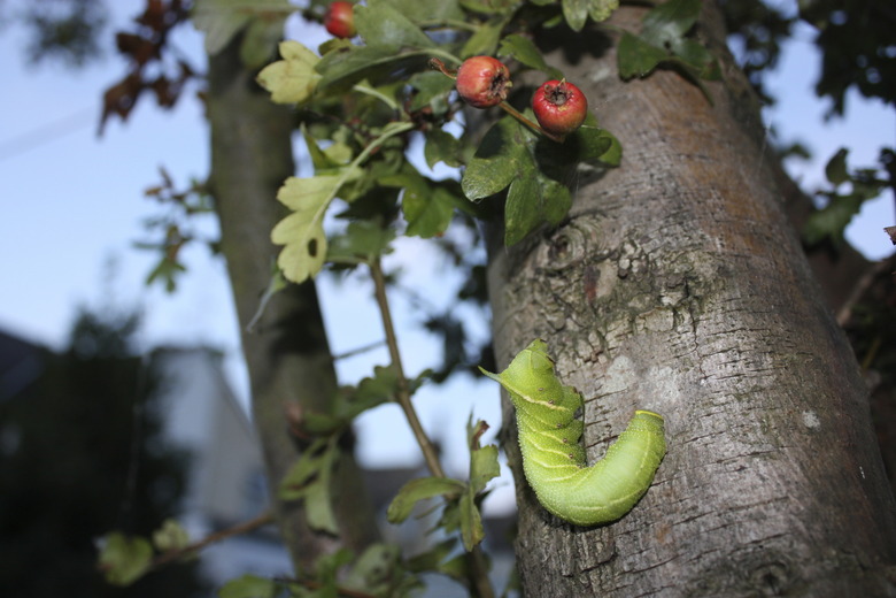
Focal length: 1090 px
Prompt: Please give distance of the thin branch at (x=400, y=373) from the lobed hawthorn leaf at (x=306, y=223). Tell me briefly.
Response: Approximately 5.5 cm.

Prompt: How long is it, the cluster of red berries at (x=545, y=101)? Tell me briefly.
Response: I make the cluster of red berries at (x=545, y=101) about 3.1 cm.

Prompt: Which is farther out, the cluster of red berries at (x=545, y=101) or the thin branch at (x=400, y=373)? Tell me briefly.
Response: the thin branch

